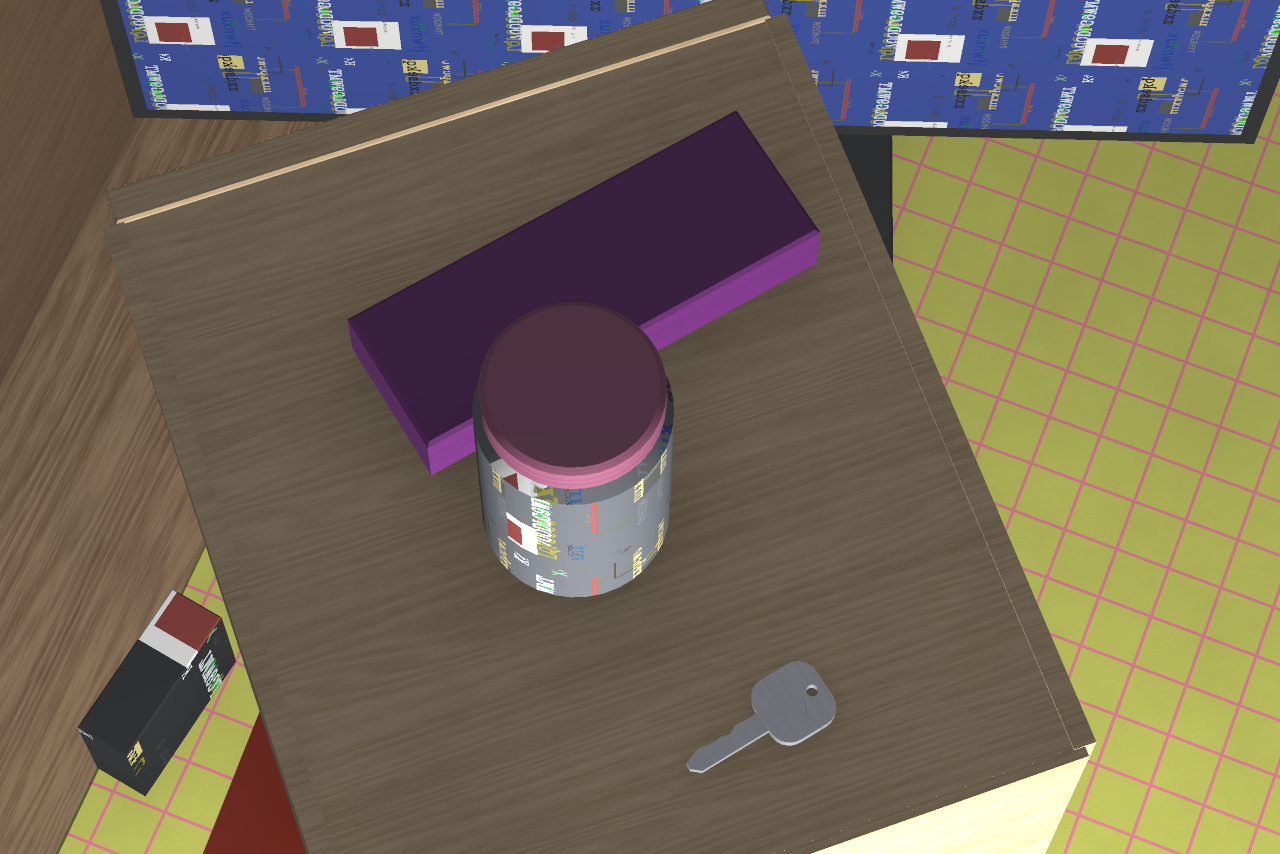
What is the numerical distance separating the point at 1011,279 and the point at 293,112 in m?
0.397

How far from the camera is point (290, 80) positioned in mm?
1737

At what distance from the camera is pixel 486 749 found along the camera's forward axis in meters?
1.103

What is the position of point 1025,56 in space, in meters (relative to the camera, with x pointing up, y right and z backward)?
(0.186, 0.194, -1.695)

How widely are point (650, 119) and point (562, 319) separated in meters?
0.172

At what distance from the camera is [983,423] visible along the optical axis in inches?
70.73

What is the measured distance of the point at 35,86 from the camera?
7.674 feet

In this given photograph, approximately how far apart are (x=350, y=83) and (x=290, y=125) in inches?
33.56

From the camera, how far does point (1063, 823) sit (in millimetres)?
1714

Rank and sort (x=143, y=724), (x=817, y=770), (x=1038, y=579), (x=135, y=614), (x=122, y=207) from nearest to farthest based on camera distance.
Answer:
1. (x=817, y=770)
2. (x=122, y=207)
3. (x=143, y=724)
4. (x=1038, y=579)
5. (x=135, y=614)

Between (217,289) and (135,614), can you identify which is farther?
(135,614)

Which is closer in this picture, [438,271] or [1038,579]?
[438,271]

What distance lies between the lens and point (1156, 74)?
5.609 feet

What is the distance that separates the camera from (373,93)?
174.8 cm

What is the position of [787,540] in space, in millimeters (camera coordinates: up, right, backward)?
(-38, 49, -1131)

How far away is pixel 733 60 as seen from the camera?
1199 millimetres

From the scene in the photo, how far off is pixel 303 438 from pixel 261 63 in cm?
61.2
